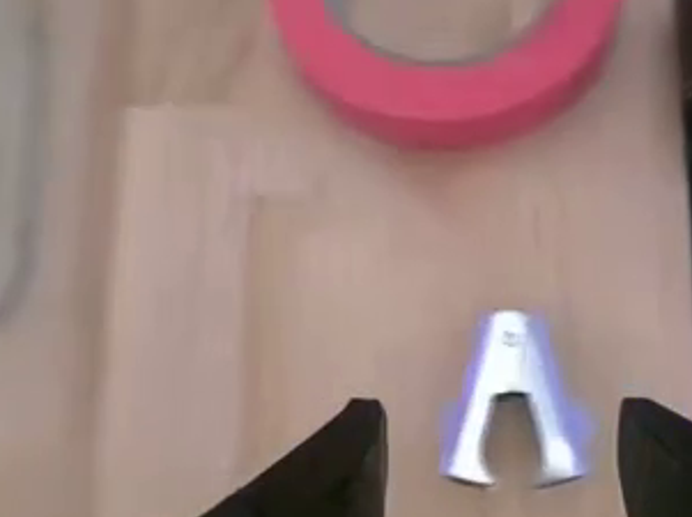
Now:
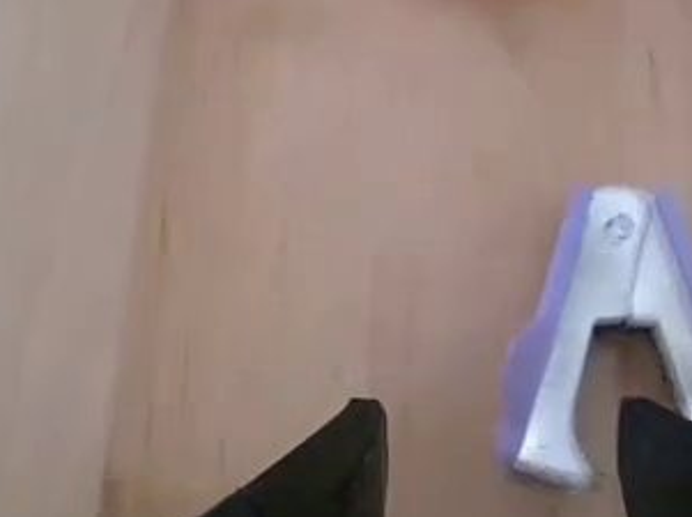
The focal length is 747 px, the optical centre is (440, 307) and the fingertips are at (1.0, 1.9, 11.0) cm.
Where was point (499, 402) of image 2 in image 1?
[440, 441]
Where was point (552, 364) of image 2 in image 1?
[468, 418]
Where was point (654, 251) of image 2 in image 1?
[529, 350]
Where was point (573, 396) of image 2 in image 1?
[481, 436]
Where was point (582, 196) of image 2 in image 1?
[488, 316]
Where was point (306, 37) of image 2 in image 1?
[329, 225]
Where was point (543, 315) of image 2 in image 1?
[464, 390]
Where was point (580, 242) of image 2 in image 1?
[486, 345]
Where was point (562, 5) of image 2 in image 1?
[481, 194]
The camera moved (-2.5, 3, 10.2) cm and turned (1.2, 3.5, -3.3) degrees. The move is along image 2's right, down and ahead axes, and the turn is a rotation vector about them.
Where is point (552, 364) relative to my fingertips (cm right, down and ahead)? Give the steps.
Match in image 1: (468, 418)
Lens distortion: small
Corrected for the turn = (468, 418) rotated by (-1.2, -3.5, 3.3) degrees = (415, 434)
Disparity in x = 415 - 552 = -137 px
Pixels from centre = 415 - 440 = -25 px
Depth = (focal length * move right - pixels from centre * move ahead) / disparity = (747 * (-2.5) - (-25) * 10.2) / (-137) = (-1867.5 - (-255)) / (-137) = -1612.5 / (-137) = 11.8 cm
Right of the camera = (x - centre x) * depth / focal length = (552 - 440) * 11.8 / 747 = 1.8 cm
Down from the camera = (y - centre y) * depth / focal length = (364 - 307) * 11.8 / 747 = 0.9 cm
From the fingertips = (right, down, depth) - fingertips = (1.8, 0.9, 11.8) - (1.0, 1.9, 11.0) = (0.8, -1.0, 0.8) cm
Between the fingers? maybe
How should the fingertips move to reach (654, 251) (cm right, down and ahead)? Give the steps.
Match in image 1: (529, 350)
Lens distortion: small
Corrected for the turn = (529, 350) rotated by (-1.2, -3.5, 3.3) degrees = (480, 369)
Disparity in x = 480 - 654 = -174 px
Pixels from centre = 480 - 440 = 40 px
Depth = (focal length * move right - pixels from centre * move ahead) / disparity = (747 * (-2.5) - 40 * 10.2) / (-174) = (-1867.5 - 408) / (-174) = -2275.5 / (-174) = 13.1 cm
Right of the camera = (x - centre x) * depth / focal length = (654 - 440) * 13.1 / 747 = 3.8 cm
Down from the camera = (y - centre y) * depth / focal length = (251 - 307) * 13.1 / 747 = -1.0 cm
From the fingertips = (right, down, depth) - fingertips = (3.8, -1.0, 13.1) - (1.0, 1.9, 11.0) = (2.8, -2.9, 2.1) cm
Between the fingers? no
